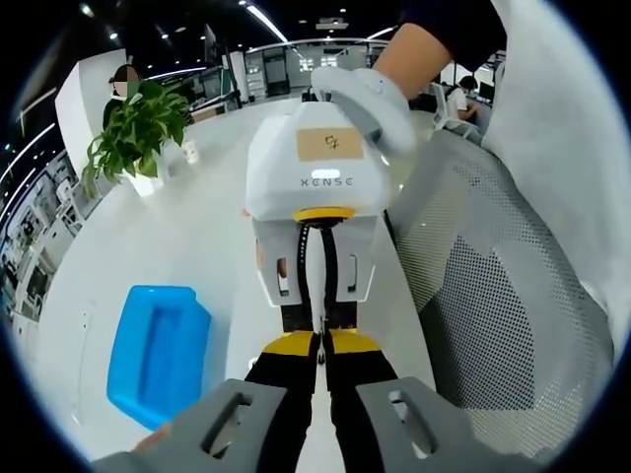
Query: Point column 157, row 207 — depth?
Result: 421 mm
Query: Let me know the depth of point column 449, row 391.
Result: 149 mm
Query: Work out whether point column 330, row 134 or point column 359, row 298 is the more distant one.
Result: point column 359, row 298
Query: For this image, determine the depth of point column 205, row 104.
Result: 1480 mm
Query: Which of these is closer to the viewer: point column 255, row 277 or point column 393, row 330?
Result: point column 393, row 330
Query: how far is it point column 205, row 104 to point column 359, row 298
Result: 2189 mm
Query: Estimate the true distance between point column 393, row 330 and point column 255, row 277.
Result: 179 mm
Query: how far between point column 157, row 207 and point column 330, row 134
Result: 555 mm
